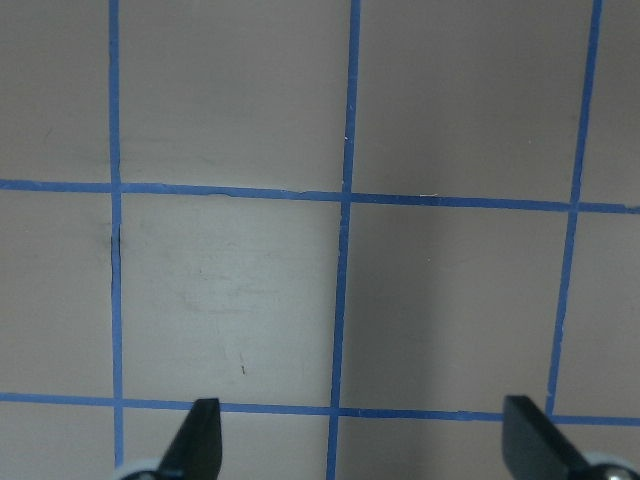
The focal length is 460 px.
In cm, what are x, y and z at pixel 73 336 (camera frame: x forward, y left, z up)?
(50.4, 27.4, -10.6)

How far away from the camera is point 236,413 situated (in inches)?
20.34

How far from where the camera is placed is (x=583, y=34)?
466 millimetres

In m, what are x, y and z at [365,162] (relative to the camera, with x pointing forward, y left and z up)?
(0.482, -0.043, 0.080)

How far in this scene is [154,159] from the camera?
0.48 m

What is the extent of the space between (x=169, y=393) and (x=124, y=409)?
5.4cm

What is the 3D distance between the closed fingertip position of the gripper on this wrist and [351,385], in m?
0.37

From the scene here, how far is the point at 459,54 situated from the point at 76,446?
595mm

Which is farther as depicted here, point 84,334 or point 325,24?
point 84,334

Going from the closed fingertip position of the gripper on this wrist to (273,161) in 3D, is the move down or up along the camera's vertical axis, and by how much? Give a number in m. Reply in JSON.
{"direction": "up", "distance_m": 0.139}

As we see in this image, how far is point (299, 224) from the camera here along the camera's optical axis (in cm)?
49.0

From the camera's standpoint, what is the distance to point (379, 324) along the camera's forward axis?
0.51 meters

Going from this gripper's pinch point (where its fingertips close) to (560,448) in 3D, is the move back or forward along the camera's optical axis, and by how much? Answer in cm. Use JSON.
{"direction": "back", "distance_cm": 4.7}

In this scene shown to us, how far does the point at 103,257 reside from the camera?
493mm

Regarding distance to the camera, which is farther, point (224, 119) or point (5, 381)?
point (5, 381)

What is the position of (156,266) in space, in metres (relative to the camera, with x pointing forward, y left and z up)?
(0.494, 0.179, -0.029)

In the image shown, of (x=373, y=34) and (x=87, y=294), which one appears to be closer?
(x=373, y=34)

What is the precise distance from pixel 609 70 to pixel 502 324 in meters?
0.28

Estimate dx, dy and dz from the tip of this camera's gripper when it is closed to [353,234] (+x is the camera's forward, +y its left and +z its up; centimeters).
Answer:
(33.1, -1.9, 6.3)

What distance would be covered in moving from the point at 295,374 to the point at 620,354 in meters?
0.36

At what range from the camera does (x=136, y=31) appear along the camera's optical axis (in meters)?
0.46

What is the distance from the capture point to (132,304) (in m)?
0.50

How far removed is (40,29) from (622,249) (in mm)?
646

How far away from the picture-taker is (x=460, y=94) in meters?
0.47

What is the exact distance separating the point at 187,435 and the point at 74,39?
477 millimetres
